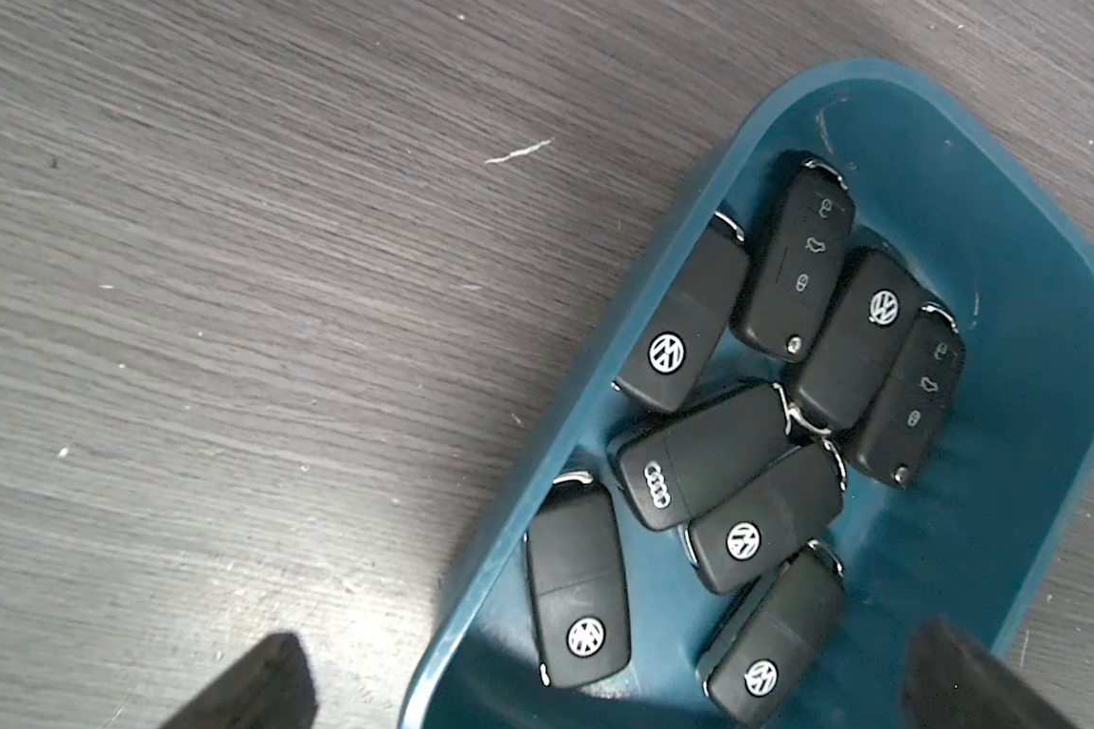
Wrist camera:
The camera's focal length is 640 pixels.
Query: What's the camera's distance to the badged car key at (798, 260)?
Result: roughly 22.6 cm
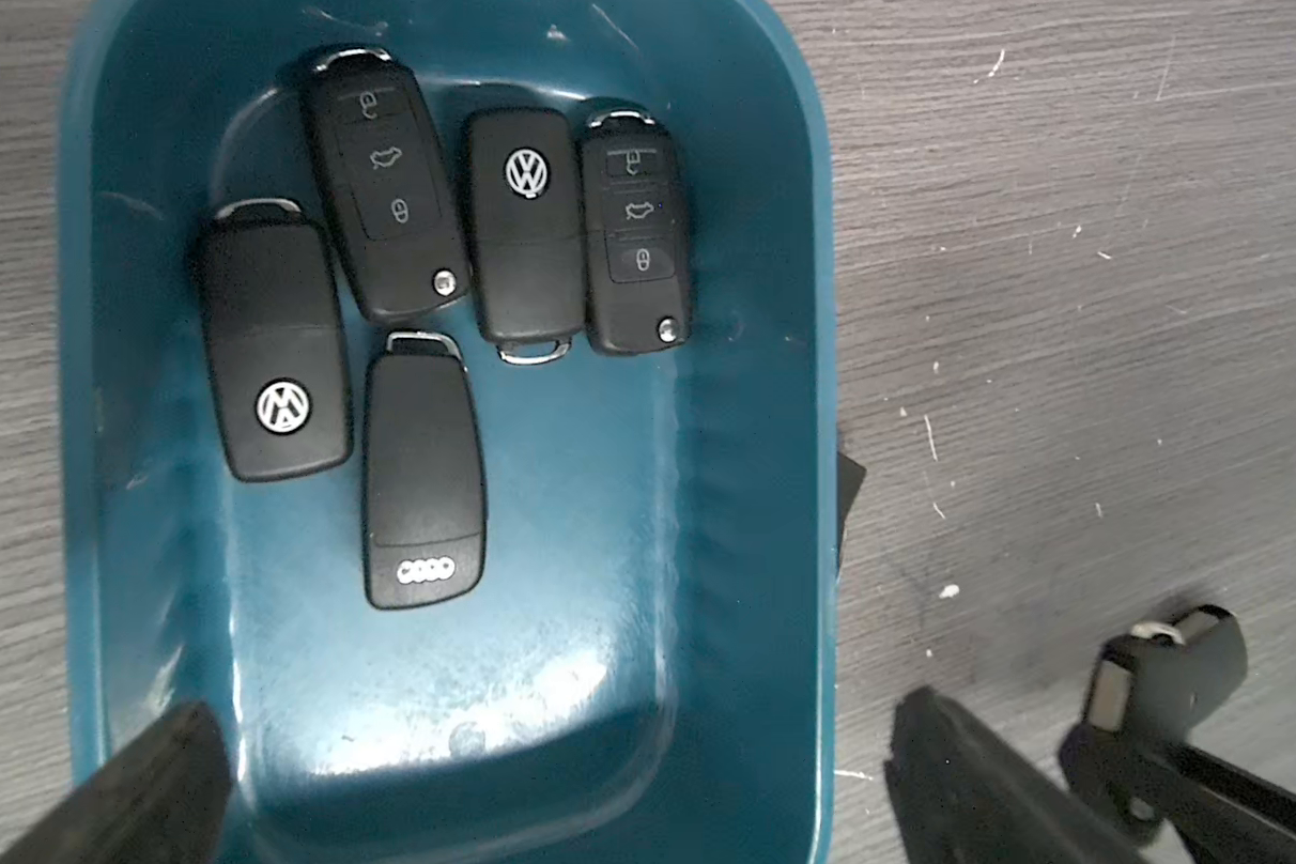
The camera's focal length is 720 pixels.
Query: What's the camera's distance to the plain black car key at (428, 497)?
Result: roughly 19.0 cm
